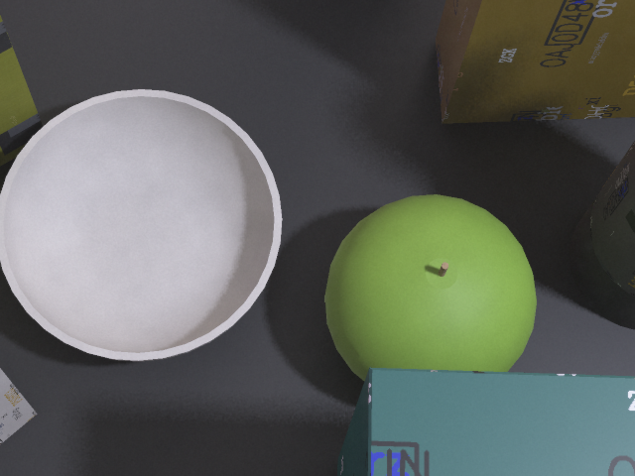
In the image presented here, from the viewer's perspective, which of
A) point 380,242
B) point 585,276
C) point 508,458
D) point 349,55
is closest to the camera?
point 508,458

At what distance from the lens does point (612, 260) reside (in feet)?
1.80

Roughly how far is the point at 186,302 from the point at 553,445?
0.723ft

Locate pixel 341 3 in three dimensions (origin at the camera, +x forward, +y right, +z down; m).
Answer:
(0.635, 0.011, -0.102)

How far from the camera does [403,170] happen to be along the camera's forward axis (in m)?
0.61

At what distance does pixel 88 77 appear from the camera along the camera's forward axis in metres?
0.62

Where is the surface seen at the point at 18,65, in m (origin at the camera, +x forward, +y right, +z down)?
(0.538, -0.110, -0.064)

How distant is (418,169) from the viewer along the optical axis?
2.013 feet

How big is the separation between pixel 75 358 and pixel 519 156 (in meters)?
0.20

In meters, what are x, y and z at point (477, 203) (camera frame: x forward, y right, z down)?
(0.610, 0.067, -0.014)

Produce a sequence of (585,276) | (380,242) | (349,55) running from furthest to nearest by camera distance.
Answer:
(349,55)
(585,276)
(380,242)

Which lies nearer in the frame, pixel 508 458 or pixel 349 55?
pixel 508 458

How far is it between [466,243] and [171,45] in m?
0.17

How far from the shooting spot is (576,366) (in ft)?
1.94

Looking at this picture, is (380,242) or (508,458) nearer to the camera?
(508,458)

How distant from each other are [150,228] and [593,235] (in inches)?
7.03

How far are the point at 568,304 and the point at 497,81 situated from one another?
9.7 cm

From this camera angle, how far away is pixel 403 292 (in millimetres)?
522

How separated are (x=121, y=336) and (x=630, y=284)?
0.20 metres

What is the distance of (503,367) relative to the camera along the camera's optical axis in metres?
0.54

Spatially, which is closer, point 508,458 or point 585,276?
point 508,458

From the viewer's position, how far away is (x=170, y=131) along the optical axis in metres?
0.60

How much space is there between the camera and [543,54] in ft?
1.82
